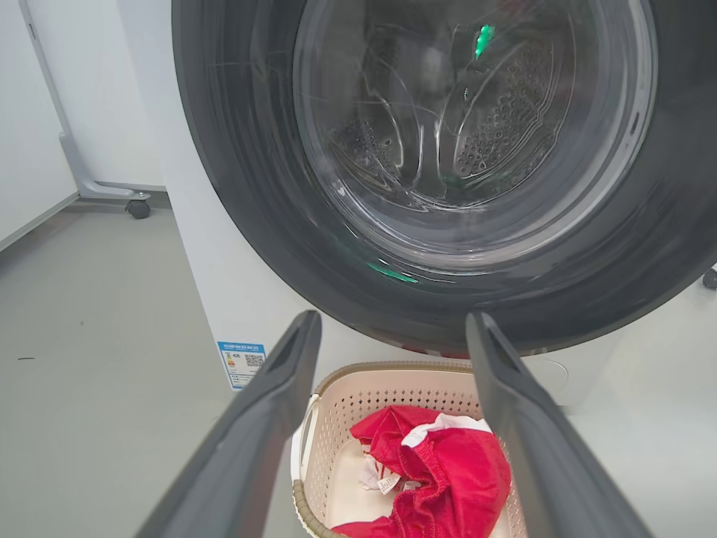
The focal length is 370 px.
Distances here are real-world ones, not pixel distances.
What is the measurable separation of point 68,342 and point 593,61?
3.029 feet

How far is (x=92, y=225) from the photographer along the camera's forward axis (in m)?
1.114

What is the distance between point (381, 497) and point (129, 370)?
49.5 centimetres

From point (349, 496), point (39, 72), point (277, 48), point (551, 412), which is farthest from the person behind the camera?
point (39, 72)

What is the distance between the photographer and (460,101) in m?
0.350

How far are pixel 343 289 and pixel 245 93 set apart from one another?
0.684ft

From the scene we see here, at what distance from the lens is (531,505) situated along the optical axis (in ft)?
0.191

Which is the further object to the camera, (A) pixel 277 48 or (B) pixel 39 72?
(B) pixel 39 72

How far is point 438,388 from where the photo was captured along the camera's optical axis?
0.493 m

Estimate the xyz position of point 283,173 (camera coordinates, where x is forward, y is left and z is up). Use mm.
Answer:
(367, 72, 92)

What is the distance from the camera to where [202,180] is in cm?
39.5

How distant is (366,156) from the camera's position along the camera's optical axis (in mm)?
391

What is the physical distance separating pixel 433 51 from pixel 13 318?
3.091 feet

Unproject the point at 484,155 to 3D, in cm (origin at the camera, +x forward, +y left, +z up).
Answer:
(37.5, -13.5, 12.0)

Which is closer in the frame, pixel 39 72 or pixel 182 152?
pixel 182 152

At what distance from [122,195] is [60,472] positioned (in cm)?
78.2

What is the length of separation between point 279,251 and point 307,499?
0.248 m

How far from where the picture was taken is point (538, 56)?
31.0 centimetres

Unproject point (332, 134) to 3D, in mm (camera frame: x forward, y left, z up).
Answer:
(374, 25, 135)

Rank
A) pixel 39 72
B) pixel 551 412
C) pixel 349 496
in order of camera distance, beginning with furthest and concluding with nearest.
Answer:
1. pixel 39 72
2. pixel 349 496
3. pixel 551 412

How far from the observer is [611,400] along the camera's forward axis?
59.2cm

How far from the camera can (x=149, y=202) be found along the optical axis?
3.760 feet

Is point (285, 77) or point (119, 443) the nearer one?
point (285, 77)
